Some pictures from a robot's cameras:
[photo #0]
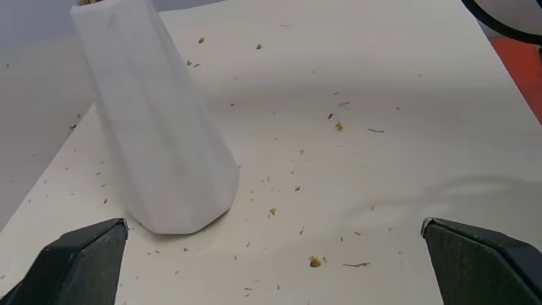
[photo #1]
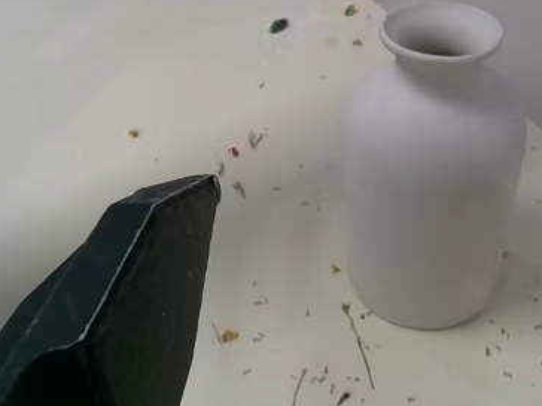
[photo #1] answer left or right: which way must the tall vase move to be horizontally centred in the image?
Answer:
left
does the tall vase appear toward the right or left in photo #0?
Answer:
left
